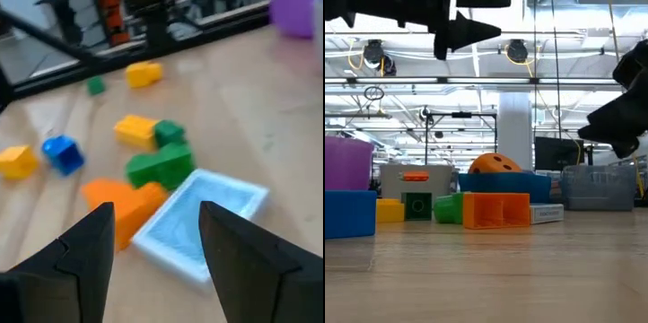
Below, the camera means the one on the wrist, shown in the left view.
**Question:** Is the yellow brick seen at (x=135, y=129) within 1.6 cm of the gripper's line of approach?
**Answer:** No.

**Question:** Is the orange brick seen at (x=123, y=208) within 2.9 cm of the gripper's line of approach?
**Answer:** No.

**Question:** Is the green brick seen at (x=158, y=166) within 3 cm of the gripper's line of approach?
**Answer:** No.

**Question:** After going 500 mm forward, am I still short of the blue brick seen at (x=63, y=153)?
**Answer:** No.

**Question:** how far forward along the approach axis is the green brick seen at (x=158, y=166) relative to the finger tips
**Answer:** 15.0 cm.

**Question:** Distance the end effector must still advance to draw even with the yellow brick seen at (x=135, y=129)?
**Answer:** 24.0 cm.

